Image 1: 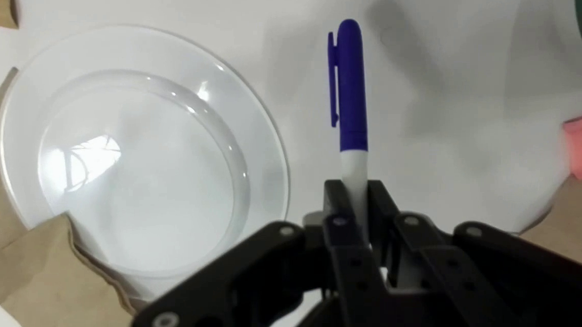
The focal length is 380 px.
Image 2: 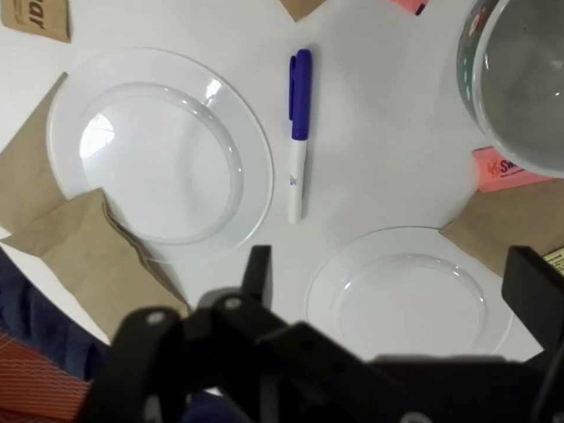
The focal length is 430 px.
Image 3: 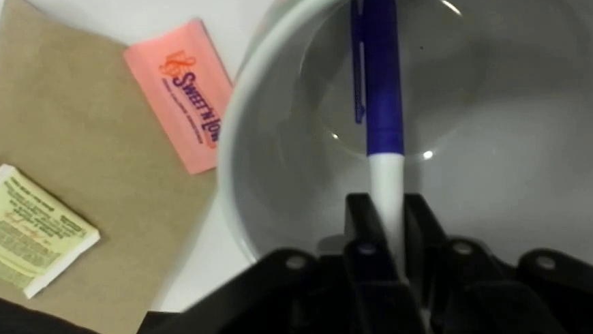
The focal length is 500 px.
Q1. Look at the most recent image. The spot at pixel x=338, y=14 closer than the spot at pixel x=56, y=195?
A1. Yes

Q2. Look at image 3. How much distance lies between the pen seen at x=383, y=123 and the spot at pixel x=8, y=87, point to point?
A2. About 154 mm

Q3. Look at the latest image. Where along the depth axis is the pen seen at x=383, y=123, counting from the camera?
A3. About 166 mm

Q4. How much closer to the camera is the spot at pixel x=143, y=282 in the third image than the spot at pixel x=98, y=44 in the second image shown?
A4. 57 mm

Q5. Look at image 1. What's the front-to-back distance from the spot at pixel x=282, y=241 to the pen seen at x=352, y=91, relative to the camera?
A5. About 53 mm

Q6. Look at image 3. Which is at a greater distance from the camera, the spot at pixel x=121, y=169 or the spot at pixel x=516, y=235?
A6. The spot at pixel x=121, y=169

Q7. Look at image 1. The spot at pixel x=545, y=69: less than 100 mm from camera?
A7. No

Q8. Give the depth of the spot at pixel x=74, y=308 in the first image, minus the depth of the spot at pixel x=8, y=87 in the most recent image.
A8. 63 mm

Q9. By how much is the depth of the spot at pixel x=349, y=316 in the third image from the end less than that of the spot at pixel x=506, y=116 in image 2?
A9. 191 mm

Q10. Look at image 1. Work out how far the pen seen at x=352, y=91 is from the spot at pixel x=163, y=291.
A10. About 195 mm

